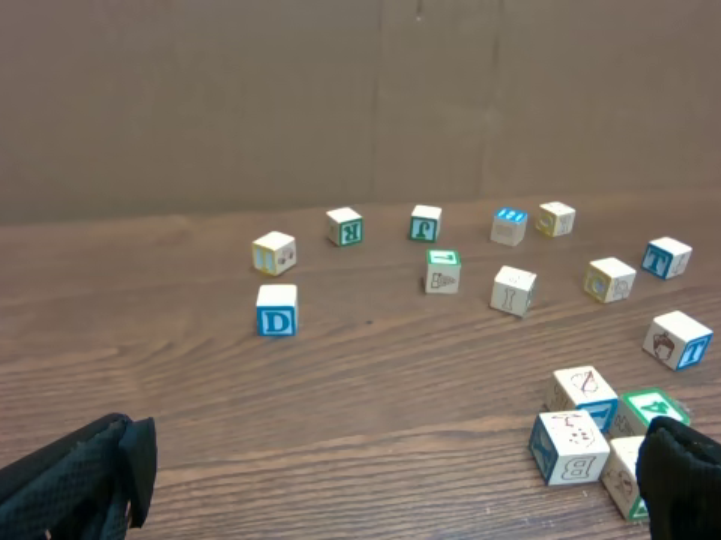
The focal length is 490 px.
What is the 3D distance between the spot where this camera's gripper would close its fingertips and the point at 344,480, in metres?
0.203

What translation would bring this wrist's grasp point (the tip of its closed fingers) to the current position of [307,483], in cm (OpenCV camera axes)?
(-3.3, 8.7, 18.1)

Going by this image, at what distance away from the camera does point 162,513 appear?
0.853ft

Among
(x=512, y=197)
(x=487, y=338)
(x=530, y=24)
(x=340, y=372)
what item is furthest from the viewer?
(x=512, y=197)

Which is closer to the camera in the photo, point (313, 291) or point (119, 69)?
point (313, 291)

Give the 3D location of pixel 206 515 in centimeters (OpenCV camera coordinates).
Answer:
(-8.1, 13.0, 26.0)

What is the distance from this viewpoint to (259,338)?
1.280 feet

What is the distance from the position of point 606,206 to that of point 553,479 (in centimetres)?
47.7

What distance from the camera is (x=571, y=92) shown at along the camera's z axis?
610 millimetres

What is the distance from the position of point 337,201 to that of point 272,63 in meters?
0.180

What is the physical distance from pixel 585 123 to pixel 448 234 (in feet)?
0.850

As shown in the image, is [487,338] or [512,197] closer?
[487,338]

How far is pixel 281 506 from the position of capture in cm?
26.5

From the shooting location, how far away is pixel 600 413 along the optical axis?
0.297 meters

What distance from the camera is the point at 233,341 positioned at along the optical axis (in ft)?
1.273

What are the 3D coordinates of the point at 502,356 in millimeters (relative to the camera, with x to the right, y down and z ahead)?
(111, 67, 375)

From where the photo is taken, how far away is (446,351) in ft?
1.247

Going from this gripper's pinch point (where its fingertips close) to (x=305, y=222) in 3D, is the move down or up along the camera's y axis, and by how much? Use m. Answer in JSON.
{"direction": "up", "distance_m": 0.090}

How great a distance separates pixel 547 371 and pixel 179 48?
0.478 meters

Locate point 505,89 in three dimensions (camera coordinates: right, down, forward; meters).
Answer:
(0.179, -0.223, 0.594)

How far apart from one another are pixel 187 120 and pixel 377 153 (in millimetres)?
224

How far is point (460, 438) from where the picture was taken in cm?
30.5

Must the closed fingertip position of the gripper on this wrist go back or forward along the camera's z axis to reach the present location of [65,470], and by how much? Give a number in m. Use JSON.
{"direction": "back", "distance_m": 0.021}

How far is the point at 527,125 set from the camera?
622 mm

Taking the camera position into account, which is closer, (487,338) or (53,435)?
(53,435)

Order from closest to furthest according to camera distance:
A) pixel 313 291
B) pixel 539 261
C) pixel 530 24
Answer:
pixel 313 291, pixel 539 261, pixel 530 24

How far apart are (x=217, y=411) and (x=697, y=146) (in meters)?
0.730
